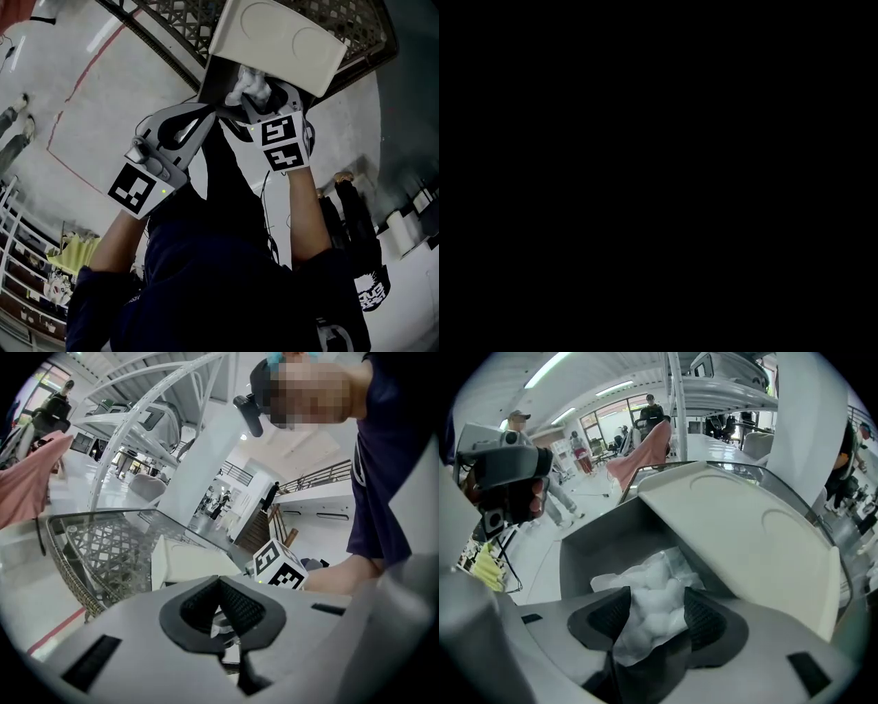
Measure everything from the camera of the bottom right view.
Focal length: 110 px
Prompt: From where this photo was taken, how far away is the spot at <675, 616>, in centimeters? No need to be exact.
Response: 8 cm

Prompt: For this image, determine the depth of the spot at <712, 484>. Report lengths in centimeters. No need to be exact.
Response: 13 cm

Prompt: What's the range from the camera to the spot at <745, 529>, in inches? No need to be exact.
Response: 3 in

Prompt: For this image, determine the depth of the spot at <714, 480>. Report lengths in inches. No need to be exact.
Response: 6 in

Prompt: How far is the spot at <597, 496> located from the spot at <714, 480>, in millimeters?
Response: 1976 mm

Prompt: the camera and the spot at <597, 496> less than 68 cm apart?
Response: no

